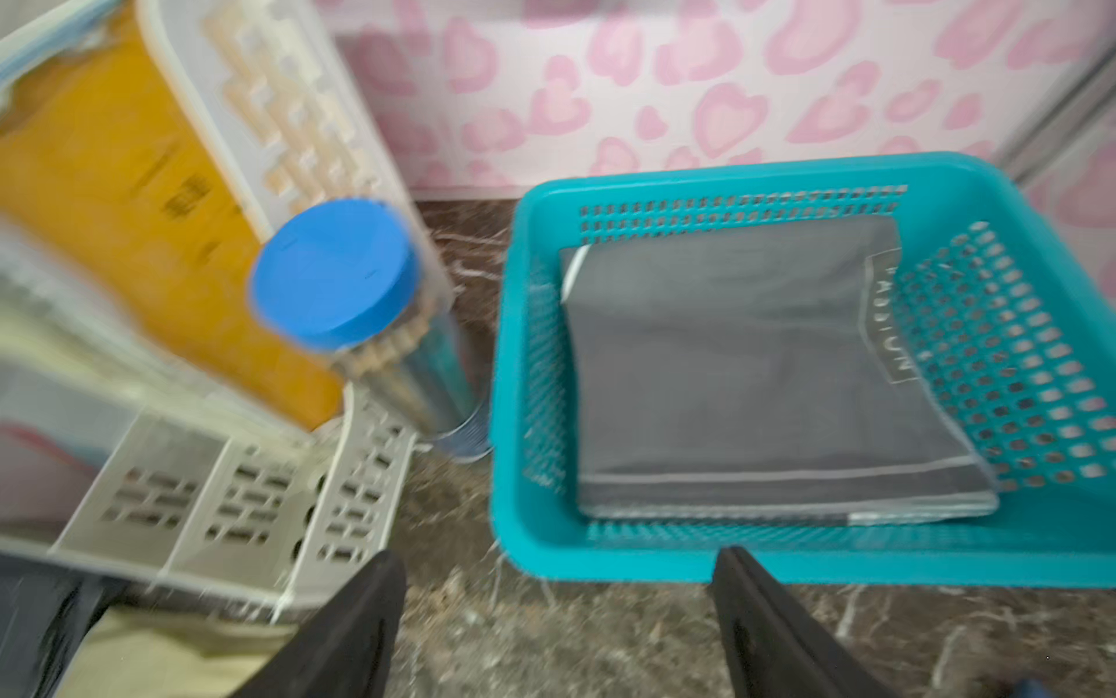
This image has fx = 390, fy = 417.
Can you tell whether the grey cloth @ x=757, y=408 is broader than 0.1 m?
yes
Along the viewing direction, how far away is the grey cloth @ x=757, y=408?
0.283 m
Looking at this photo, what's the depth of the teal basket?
0.266 m
